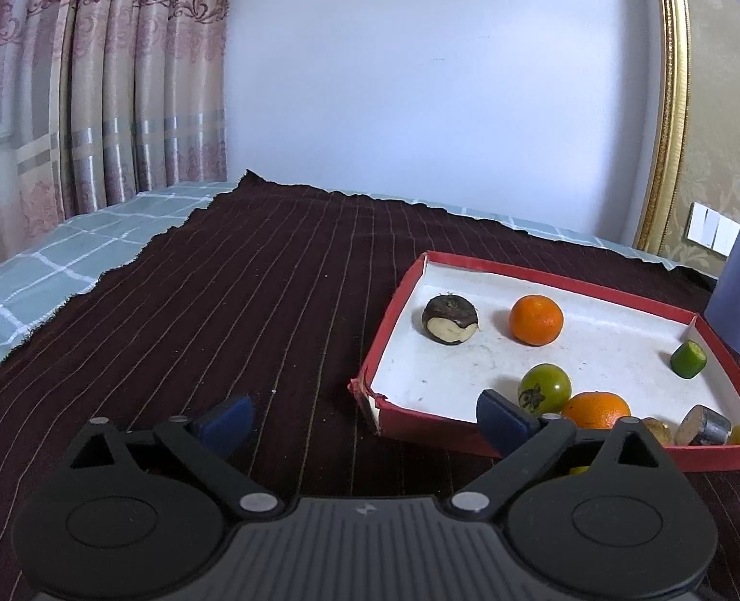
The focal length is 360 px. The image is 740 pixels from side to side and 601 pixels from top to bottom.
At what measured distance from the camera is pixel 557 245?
495 mm

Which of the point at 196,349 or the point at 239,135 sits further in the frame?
the point at 239,135

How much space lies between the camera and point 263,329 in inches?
10.18

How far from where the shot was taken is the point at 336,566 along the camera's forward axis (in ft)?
0.143

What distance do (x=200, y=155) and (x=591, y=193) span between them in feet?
3.838

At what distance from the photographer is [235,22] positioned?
32.96 inches

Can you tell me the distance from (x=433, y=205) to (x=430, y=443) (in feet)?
1.753

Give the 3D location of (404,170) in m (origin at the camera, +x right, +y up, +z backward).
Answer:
(0.091, 0.340, -0.903)

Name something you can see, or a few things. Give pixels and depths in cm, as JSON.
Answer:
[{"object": "dark striped cloth", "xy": [214, 297], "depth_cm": 29.3}, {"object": "red-walled tray", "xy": [402, 292], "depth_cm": 26.6}, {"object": "dark chestnut-like fruit", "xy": [449, 319], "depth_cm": 24.9}, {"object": "green tomato", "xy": [544, 389], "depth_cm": 18.2}]

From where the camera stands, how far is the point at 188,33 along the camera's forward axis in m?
0.771

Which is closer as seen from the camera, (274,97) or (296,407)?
(296,407)

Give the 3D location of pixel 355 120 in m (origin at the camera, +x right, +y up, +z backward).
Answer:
(-0.039, 0.483, -0.884)

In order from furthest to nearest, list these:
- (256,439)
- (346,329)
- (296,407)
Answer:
(346,329)
(296,407)
(256,439)

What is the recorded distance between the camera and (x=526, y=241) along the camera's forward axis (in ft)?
1.616

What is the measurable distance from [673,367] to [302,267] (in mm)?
375

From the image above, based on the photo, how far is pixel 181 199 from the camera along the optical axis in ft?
1.961

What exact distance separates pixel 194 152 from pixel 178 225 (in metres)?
0.726

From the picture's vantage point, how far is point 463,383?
224 millimetres
